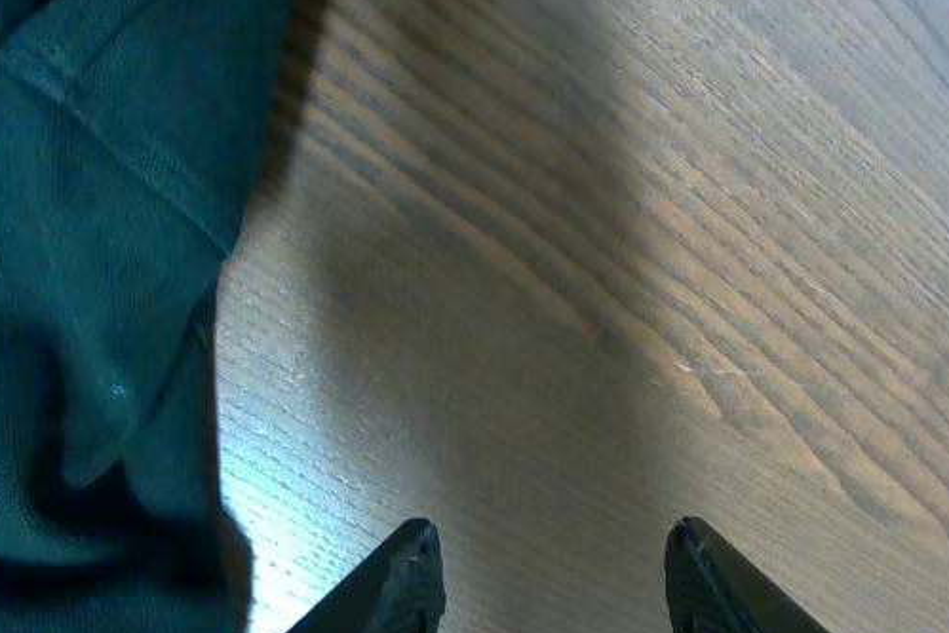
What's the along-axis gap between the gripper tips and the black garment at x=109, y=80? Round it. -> Something like 6 cm.
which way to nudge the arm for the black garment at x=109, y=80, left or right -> Going by the photo, left.
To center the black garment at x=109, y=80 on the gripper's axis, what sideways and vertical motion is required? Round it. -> Go 9 cm to the left and 6 cm up.
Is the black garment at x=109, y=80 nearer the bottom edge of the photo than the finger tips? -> No.
